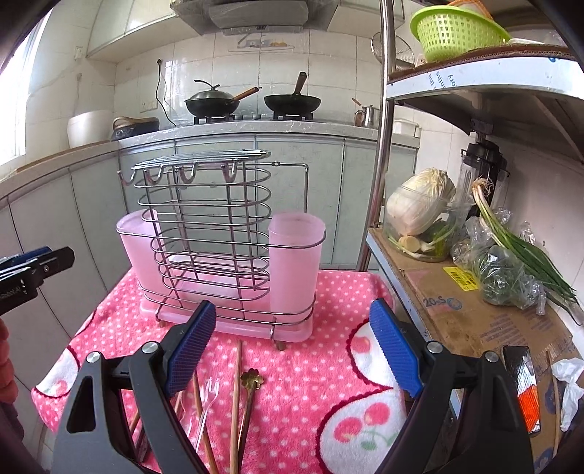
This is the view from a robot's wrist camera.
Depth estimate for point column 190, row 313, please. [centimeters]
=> approximately 28.1 cm
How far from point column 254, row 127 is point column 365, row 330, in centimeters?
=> approximately 89.0 cm
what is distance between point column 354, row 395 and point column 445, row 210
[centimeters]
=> approximately 42.0 cm
